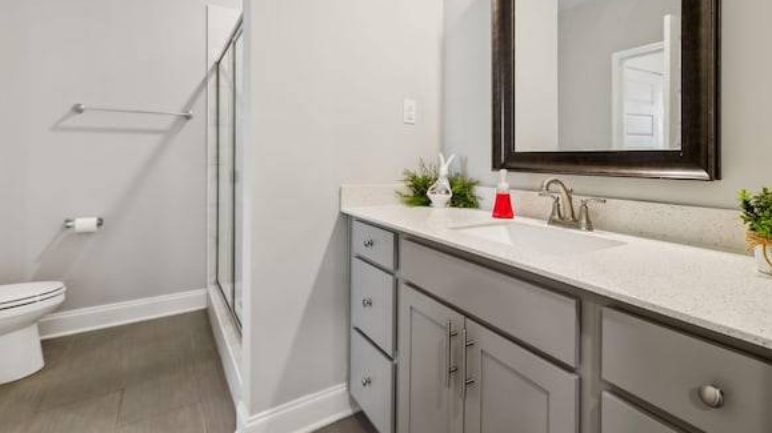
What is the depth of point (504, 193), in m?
1.458
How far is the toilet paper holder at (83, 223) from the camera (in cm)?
230.7
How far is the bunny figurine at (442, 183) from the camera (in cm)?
168.7
